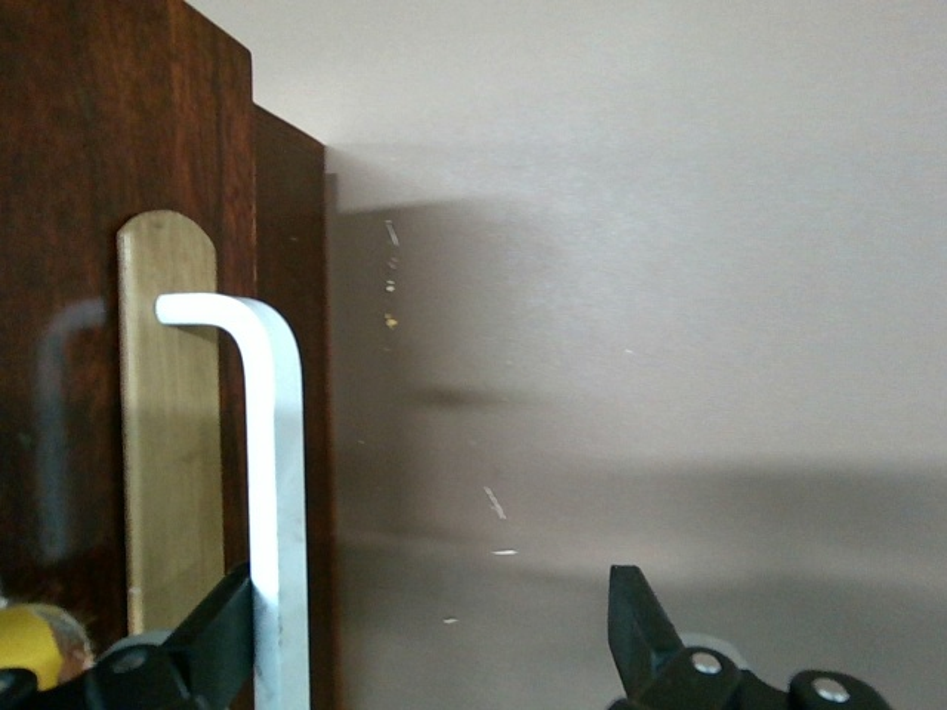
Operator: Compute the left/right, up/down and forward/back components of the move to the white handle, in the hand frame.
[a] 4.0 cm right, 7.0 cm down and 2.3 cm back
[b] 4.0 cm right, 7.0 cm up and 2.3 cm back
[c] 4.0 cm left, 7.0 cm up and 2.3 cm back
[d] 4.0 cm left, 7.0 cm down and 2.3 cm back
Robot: c
